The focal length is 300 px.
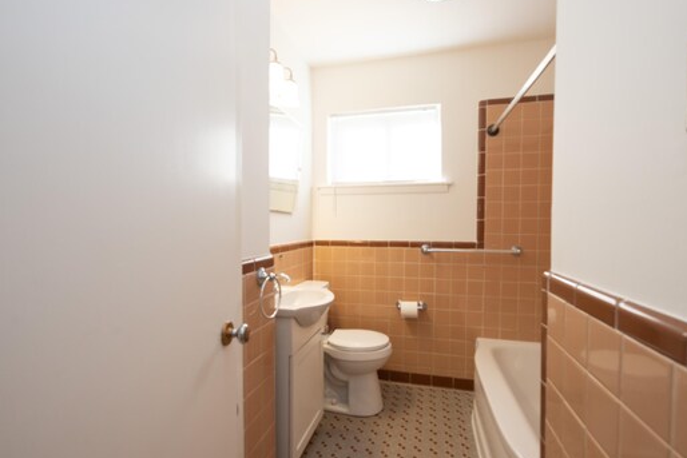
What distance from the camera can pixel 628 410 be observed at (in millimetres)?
417

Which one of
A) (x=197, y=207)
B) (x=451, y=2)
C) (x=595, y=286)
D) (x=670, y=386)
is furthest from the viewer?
(x=451, y=2)

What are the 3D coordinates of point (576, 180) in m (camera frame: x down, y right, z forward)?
(-0.10, 0.47, 0.60)

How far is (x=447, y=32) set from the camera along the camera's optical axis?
1.96 meters

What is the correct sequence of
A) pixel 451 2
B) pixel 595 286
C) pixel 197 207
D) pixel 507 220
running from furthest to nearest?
pixel 507 220 → pixel 451 2 → pixel 197 207 → pixel 595 286

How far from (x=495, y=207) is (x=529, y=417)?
1267 millimetres

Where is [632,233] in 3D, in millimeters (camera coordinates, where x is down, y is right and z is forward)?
(6, 424, 435)

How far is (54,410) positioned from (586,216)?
3.05ft

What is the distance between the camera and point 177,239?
0.65 m

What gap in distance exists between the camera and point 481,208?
2.08m

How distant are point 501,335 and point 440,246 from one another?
742 mm

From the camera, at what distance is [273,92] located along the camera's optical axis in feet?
5.20

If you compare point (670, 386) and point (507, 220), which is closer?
point (670, 386)

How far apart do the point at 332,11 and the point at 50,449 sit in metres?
2.12

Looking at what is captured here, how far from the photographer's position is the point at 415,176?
2243mm

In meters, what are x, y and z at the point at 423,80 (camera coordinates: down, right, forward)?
(-1.08, 0.58, 2.18)

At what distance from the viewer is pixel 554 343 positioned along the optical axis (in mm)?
666

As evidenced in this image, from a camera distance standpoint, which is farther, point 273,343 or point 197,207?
point 273,343

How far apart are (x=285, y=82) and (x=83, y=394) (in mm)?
1578

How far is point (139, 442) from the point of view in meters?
0.55

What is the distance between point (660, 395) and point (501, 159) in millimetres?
1944

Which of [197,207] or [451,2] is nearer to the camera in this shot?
[197,207]

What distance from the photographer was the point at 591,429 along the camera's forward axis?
20.0 inches
